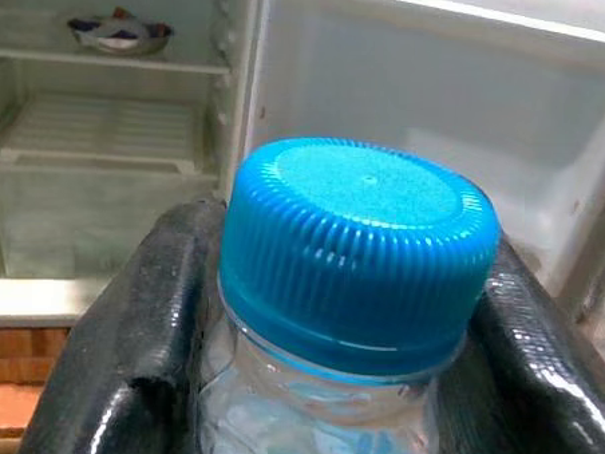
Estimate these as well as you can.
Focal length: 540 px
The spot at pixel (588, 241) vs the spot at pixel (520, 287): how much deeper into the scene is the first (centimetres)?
44

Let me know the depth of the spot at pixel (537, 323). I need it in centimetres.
7

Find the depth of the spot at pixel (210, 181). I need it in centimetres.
88

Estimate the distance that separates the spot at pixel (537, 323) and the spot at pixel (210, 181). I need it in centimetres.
84

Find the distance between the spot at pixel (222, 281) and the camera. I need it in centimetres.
7

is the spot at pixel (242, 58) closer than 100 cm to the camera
Yes.

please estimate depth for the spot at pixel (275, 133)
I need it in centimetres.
60

